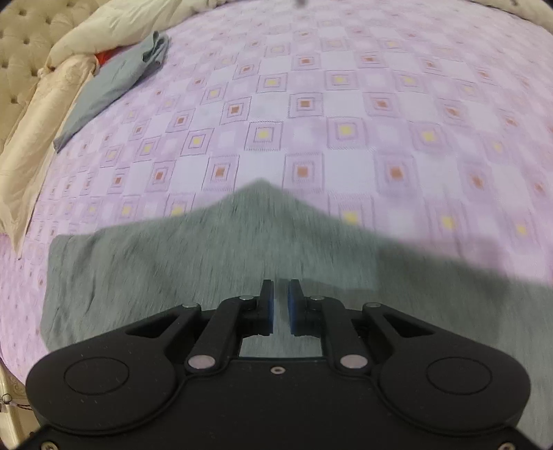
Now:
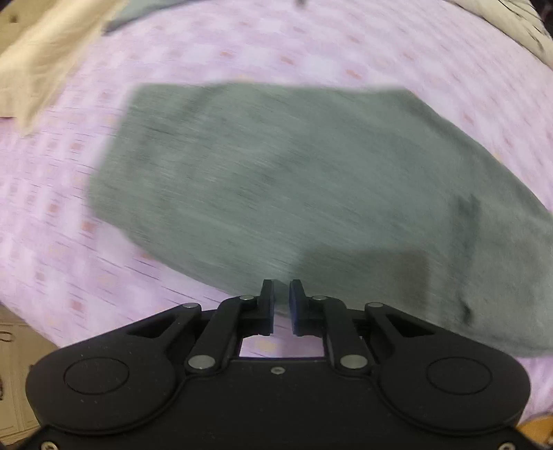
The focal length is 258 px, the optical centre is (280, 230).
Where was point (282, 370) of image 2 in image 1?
on the gripper
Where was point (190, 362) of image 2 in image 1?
on the gripper
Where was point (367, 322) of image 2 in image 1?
on the gripper
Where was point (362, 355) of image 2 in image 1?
on the gripper
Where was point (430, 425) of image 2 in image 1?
on the gripper
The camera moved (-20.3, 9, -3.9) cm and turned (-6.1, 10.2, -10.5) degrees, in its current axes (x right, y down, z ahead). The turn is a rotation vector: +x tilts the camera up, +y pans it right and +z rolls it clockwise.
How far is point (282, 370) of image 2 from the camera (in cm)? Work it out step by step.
In image 1: it moves with the camera, so can't triangulate
Estimated depth ~ 5.8 cm
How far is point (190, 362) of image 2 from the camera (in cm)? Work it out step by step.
In image 1: it moves with the camera, so can't triangulate
Estimated depth ~ 5.9 cm
